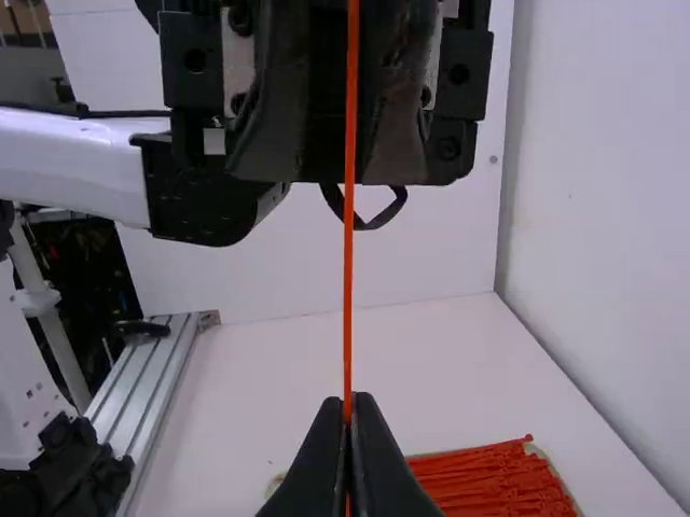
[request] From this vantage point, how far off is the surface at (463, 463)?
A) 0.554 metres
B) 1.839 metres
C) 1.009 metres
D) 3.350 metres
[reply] A
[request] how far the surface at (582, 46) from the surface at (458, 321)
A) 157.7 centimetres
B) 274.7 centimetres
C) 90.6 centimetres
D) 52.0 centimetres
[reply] D
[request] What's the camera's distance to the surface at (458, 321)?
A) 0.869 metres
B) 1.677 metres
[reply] A
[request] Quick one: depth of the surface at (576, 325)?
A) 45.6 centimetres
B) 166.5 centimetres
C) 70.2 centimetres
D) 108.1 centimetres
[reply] C
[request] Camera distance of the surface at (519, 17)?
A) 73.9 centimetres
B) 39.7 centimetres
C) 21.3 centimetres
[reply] A
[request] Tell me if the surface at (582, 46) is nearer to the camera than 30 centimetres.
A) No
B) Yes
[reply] A
